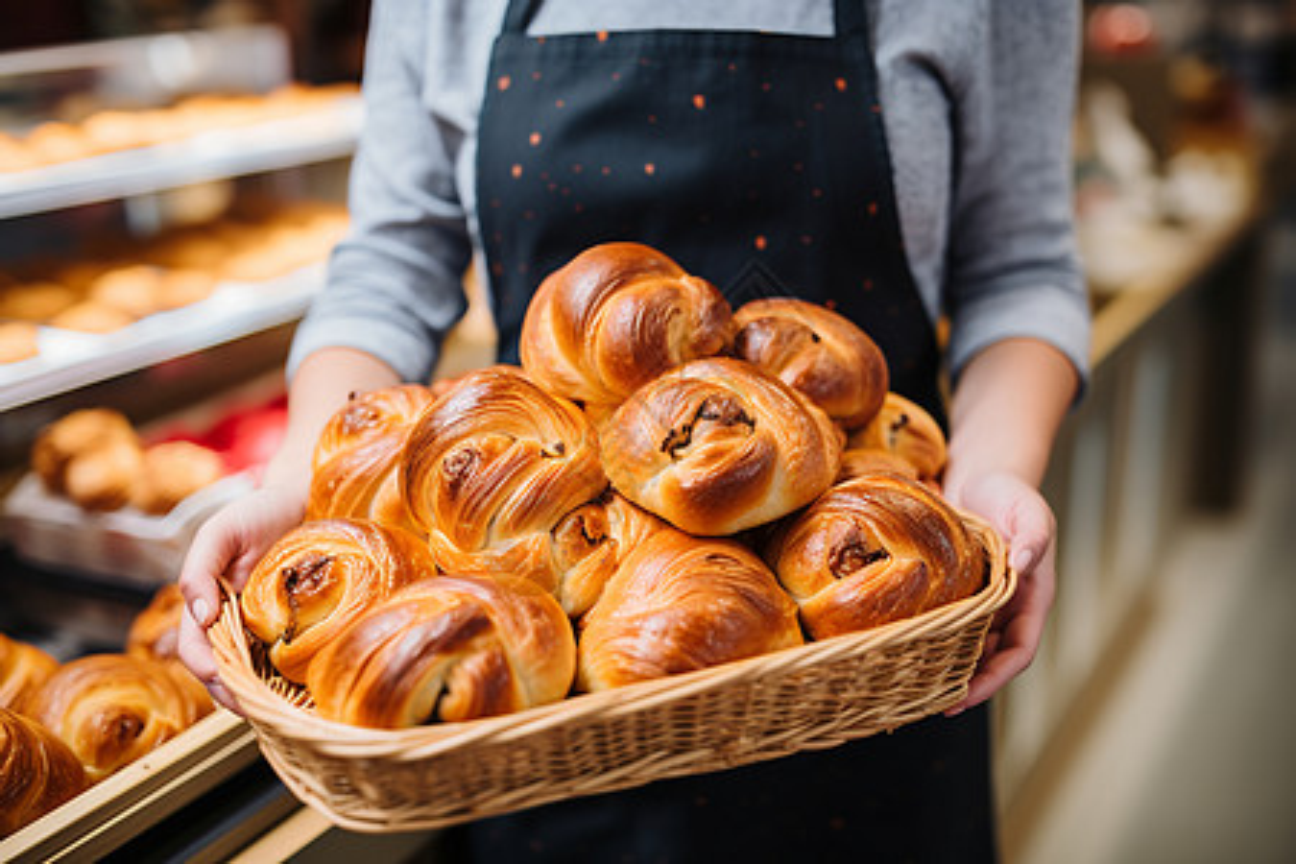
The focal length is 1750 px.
Q1. The wicker basket at 614,721 vs the blurred pastry in background at 174,473: is the first one nearer the camera? Reply YES or NO.
A1. YES

Q2. What distance separates the spot at pixel 738,738 from the camera, in mm?
A2. 841 mm

Q3. Calculate the distance from the blurred pastry in background at 174,473 to the wicker basket at 614,721. Use mm.
A3. 938 mm

Q4. Depth of the golden brown bread roll at 447,655 from the viewer, in mm?
A4. 806 mm

